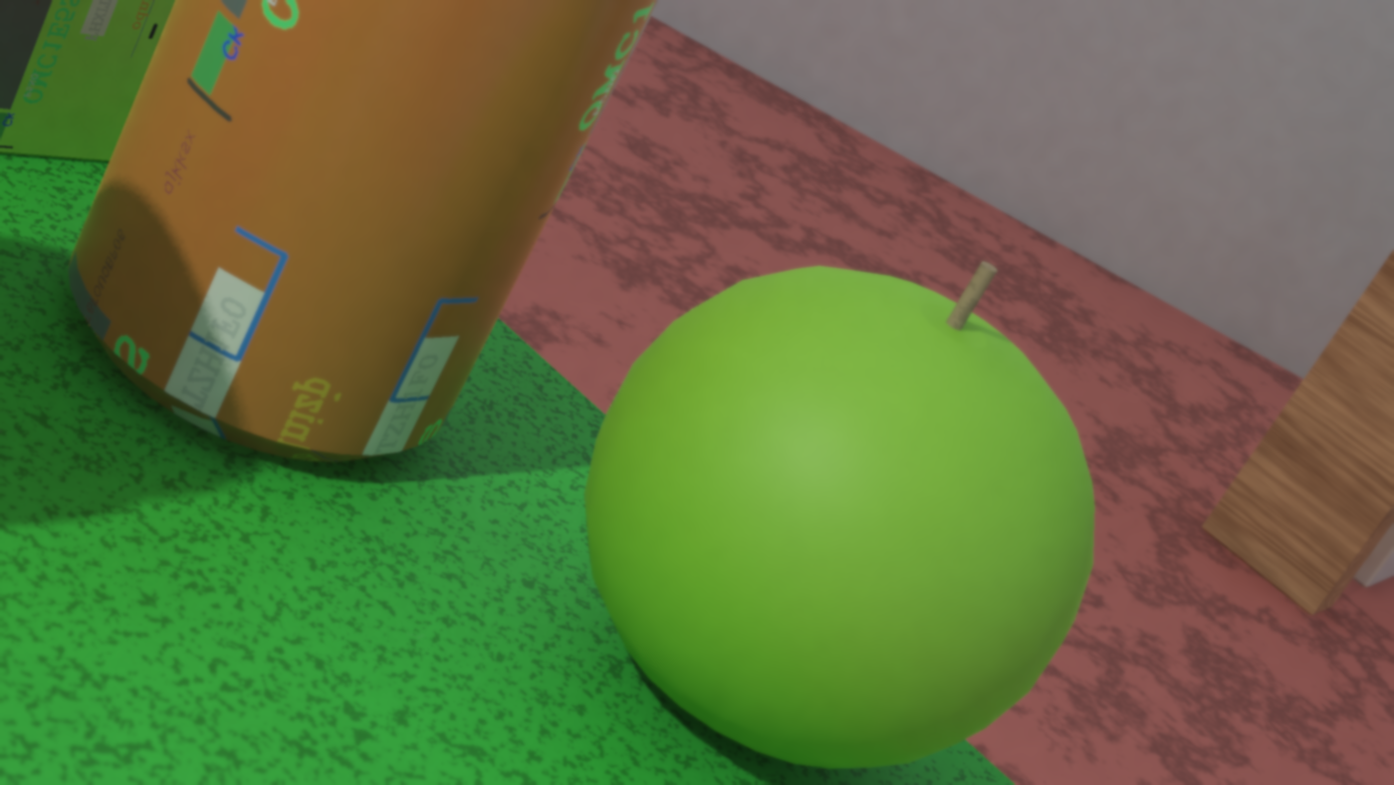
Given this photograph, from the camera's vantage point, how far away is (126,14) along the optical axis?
382 mm

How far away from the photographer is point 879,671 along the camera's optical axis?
30.4 cm

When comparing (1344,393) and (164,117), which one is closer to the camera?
(164,117)

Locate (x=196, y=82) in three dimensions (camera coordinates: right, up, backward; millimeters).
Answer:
(-71, 44, -321)

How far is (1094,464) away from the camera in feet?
8.826

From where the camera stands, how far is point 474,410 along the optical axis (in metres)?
0.387

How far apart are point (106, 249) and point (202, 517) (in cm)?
4.5

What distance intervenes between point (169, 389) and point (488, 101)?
65 millimetres

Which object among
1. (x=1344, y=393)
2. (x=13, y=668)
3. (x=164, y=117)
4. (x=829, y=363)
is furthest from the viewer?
(x=1344, y=393)

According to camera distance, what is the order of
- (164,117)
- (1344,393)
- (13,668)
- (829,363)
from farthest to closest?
1. (1344,393)
2. (164,117)
3. (829,363)
4. (13,668)

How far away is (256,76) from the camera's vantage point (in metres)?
0.315

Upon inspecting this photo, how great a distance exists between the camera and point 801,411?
0.303 m

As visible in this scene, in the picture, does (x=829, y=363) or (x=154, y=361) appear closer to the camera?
(x=829, y=363)

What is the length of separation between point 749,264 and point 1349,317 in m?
0.694

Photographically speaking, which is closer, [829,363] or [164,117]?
[829,363]

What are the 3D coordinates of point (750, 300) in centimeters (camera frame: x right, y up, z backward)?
(0.8, 1.3, -32.2)

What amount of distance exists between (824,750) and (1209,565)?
2351 millimetres

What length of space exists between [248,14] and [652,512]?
0.089 meters

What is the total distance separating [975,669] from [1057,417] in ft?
0.129

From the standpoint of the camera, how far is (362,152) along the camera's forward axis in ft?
1.033

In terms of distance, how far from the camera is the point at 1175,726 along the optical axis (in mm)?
2203

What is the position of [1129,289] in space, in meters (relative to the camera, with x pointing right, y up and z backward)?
(0.641, 0.153, -3.357)

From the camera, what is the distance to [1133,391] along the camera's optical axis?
2980mm
